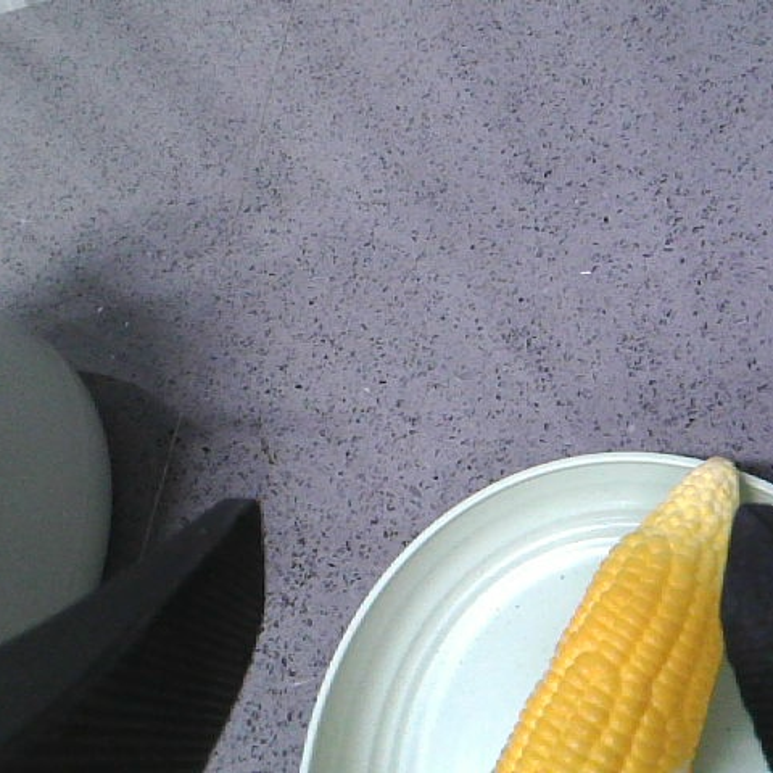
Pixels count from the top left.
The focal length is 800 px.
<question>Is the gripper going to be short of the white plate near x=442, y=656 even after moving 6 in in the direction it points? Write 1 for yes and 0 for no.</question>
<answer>0</answer>
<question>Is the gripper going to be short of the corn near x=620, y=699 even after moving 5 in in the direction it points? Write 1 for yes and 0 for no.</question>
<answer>0</answer>
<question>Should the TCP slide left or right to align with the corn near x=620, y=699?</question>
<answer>right</answer>
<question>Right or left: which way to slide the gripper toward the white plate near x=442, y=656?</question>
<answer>left</answer>
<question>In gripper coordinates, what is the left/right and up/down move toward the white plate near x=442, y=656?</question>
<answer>0.7 in to the left, then 4.6 in down</answer>
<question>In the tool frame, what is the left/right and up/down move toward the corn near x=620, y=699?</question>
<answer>1.2 in to the right, then 3.3 in down</answer>
